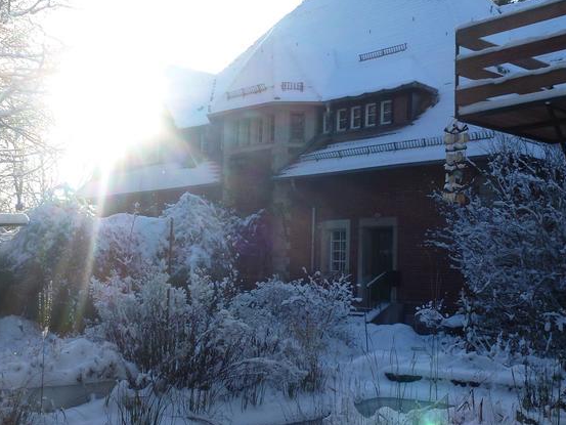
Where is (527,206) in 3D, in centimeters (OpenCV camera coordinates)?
(346, -8, 978)

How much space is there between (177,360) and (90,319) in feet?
13.5

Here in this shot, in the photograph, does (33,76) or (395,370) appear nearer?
(395,370)

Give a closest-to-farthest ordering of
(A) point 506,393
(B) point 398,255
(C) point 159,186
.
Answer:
1. (A) point 506,393
2. (B) point 398,255
3. (C) point 159,186

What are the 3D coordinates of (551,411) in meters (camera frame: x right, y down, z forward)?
(2.21, 1.63, 5.54)

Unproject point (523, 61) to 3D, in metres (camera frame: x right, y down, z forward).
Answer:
(2.55, -1.58, 7.46)

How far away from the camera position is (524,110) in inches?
262

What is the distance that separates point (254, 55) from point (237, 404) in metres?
14.5

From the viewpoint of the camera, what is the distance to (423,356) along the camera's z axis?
10.7 meters

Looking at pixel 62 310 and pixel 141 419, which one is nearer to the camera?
pixel 141 419

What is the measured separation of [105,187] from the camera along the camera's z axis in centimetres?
2514

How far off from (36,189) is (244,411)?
38.2 feet

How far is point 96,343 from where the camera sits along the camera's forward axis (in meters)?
7.84

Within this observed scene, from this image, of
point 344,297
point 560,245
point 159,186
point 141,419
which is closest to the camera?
point 141,419

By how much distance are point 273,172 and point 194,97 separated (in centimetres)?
704

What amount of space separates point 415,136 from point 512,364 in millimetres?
7843

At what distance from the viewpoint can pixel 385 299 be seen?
1674 cm

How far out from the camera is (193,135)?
75.2ft

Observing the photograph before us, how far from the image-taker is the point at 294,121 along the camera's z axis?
19.1m

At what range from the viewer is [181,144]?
2333 centimetres

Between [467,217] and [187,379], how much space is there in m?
6.36

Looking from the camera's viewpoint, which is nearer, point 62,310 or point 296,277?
point 62,310

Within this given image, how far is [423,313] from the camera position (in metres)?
11.8
